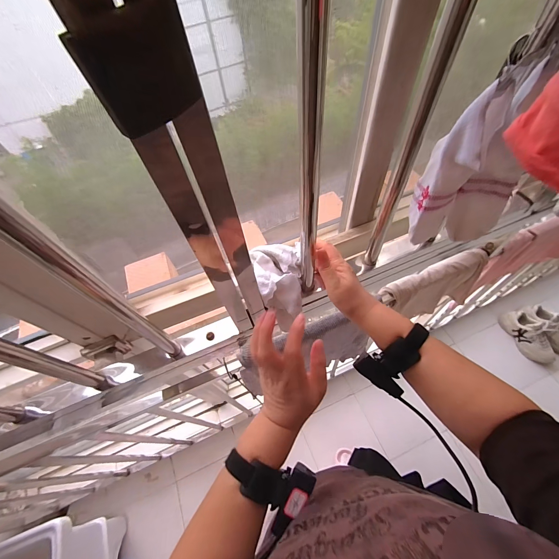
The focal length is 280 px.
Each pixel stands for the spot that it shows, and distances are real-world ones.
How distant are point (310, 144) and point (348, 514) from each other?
1.111 feet

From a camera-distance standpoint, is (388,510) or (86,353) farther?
(86,353)

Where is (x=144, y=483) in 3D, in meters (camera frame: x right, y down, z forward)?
(-0.600, 0.901, 1.228)

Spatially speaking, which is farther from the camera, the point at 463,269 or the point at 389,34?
the point at 463,269

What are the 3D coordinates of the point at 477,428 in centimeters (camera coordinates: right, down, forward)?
(22.5, 16.9, 31.6)

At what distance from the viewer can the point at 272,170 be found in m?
0.364

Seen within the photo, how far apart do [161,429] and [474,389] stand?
3.911ft

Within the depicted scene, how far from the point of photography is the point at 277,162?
0.360 meters

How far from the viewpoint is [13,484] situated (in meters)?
1.113

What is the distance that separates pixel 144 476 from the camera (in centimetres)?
123.9

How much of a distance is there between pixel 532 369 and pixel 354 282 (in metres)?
1.543

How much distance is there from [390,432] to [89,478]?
1308mm

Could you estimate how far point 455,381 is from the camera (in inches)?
12.86

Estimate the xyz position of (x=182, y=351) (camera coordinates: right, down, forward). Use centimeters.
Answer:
(-16.3, 12.0, 46.5)

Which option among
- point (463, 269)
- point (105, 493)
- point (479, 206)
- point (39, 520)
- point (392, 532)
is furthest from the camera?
point (105, 493)

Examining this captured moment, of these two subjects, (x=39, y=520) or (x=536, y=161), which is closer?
(x=536, y=161)

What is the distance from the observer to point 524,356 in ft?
4.496

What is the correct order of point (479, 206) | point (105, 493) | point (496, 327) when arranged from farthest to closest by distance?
point (496, 327) > point (105, 493) > point (479, 206)

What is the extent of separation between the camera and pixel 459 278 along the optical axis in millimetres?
725

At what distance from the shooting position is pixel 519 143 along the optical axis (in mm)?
146

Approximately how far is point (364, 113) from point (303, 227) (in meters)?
0.182

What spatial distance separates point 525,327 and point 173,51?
179.7 cm

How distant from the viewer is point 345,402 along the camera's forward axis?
1.380m
